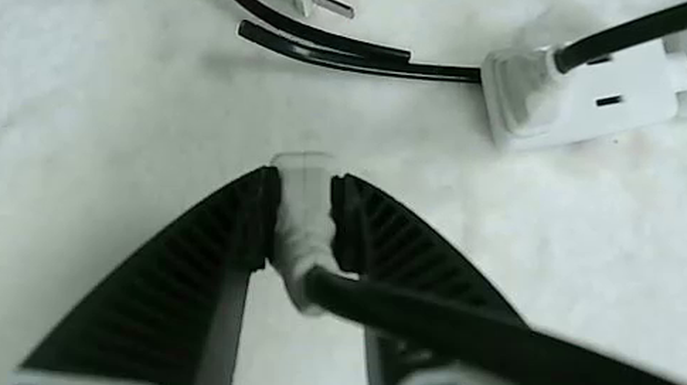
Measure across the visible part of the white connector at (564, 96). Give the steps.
Real size ≈ 5.7 cm
Opposite edges: (485, 101), (686, 89)
Size in the image = √((686 - 485)² + (101 - 89)²) = 201 px
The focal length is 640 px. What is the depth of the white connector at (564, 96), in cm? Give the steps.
Distance = focal length × real size / size in the image = 640 × 5.7 / 201 = 18.1 cm
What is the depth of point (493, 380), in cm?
7.7
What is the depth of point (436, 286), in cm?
10.0
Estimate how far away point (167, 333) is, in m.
0.088
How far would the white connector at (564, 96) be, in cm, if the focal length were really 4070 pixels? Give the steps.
Distance = focal length × real size / size in the image = 4070 × 5.7 / 201 = 115.4 cm
